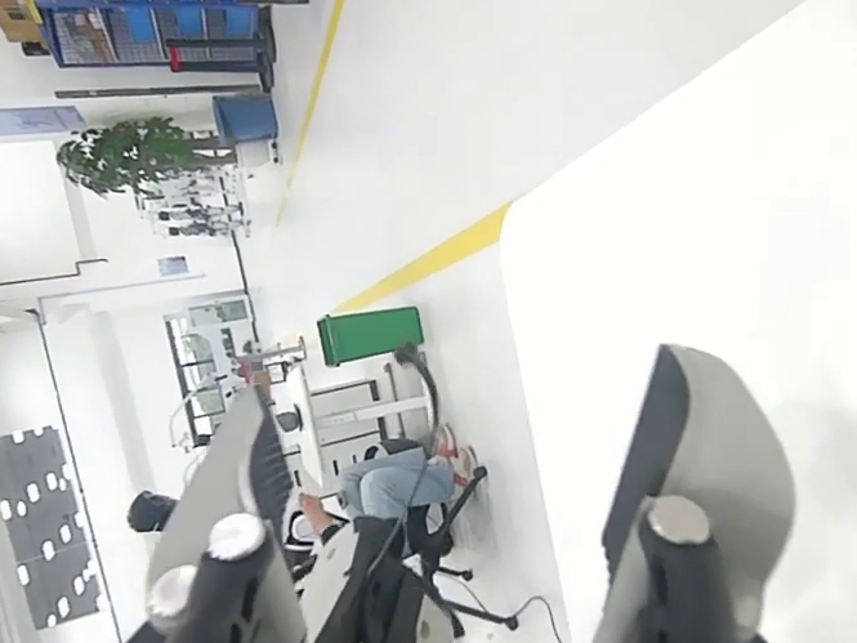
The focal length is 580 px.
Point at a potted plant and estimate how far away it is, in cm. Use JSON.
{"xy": [130, 156], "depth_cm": 470.4}
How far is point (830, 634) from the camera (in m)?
0.277
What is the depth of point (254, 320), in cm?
644.1
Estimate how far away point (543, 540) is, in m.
2.077
